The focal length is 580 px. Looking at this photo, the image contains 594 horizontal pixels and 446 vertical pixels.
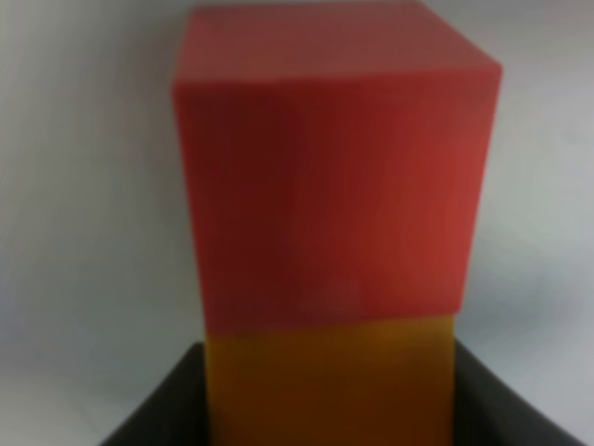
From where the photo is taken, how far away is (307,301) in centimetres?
9.5

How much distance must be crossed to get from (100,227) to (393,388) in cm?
6.8

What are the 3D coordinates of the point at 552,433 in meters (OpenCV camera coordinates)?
(0.043, 0.035, 0.099)

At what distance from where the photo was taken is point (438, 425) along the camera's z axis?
0.110 m

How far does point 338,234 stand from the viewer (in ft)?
0.292

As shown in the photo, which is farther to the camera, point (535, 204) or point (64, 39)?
point (535, 204)

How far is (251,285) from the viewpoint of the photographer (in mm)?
92

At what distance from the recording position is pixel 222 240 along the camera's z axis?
8.7 centimetres

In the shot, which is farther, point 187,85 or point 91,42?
point 91,42

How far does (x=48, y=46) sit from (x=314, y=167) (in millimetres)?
55

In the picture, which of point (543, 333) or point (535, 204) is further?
point (543, 333)

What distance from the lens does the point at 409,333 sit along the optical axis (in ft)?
0.334

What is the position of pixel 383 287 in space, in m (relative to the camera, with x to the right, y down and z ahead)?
(0.014, 0.011, 0.096)

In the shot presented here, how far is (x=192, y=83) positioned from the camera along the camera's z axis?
7.5 cm

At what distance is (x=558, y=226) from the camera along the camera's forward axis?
137 millimetres

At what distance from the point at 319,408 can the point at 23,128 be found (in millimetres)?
75

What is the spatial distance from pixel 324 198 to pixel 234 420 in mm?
46

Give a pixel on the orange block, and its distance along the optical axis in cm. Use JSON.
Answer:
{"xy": [325, 373], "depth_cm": 10.3}

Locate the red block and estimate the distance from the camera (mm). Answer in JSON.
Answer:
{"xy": [335, 163], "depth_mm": 83}
